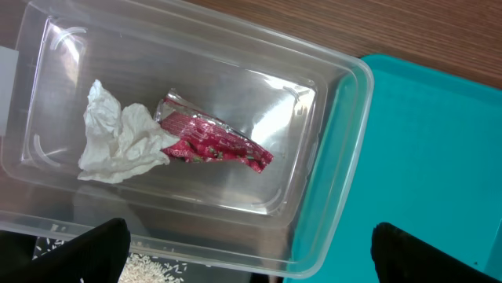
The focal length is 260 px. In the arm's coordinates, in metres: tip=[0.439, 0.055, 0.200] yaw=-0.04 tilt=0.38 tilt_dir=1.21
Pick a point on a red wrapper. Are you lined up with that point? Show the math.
Red wrapper: at (212, 142)
Spot straight below the gripper: (229, 159)
Offset right in the image ≈ -0.018 m
Offset up in the image ≈ 0.018 m
Image right, in the arm's axes = (cos(yaw), sin(yaw)) = (cos(-0.04), sin(-0.04)) = (0.999, -0.040)
Image up, in the arm's axes = (-sin(yaw), cos(yaw)) = (0.040, 0.999)
Move = offset right * image right + offset up * image up = -0.018 * (0.999, -0.040) + 0.018 * (0.040, 0.999) = (-0.017, 0.019) m
Goal = tip + move = (0.439, 0.055) + (-0.017, 0.019) = (0.422, 0.074) m
Length of the move = sqrt((-0.017)^2 + 0.019^2) = 0.025 m
Lined up (within 0.02 m)? 0.025 >= 0.02, so no
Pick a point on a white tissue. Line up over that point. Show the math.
White tissue: at (128, 138)
Spot straight below the gripper: (229, 159)
Offset right in the image ≈ -0.096 m
Offset up in the image ≈ 0.022 m
Image right, in the arm's axes = (cos(yaw), sin(yaw)) = (cos(-0.04), sin(-0.04)) = (0.999, -0.040)
Image up, in the arm's axes = (-sin(yaw), cos(yaw)) = (0.040, 0.999)
Move = offset right * image right + offset up * image up = -0.096 * (0.999, -0.040) + 0.022 * (0.040, 0.999) = (-0.095, 0.026) m
Goal = tip + move = (0.439, 0.055) + (-0.095, 0.026) = (0.344, 0.081) m
Length of the move = sqrt((-0.095)^2 + 0.026^2) = 0.098 m
Lined up before the move (within 0.02 m)? 0.098 >= 0.02, so no
